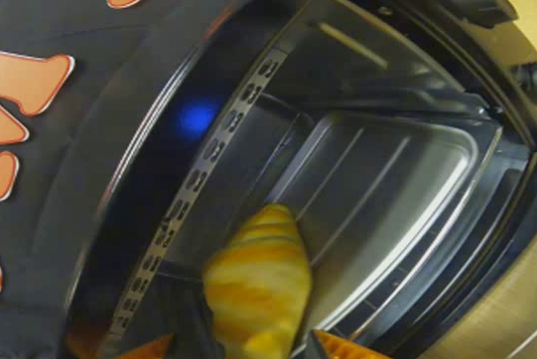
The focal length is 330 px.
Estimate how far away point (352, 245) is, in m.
0.171
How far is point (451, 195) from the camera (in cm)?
12.4
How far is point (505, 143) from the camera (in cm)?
11.1
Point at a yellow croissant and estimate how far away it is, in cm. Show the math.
Location: (256, 276)
Edge pixels: (211, 308), (311, 286)
Apparent size = √((311 - 211)² + (308 - 286)²) = 102 px
True size ≈ 6.0 cm
Distance = focal length · true size / apparent size = 330 · 6.0 / 102 = 19.4 cm
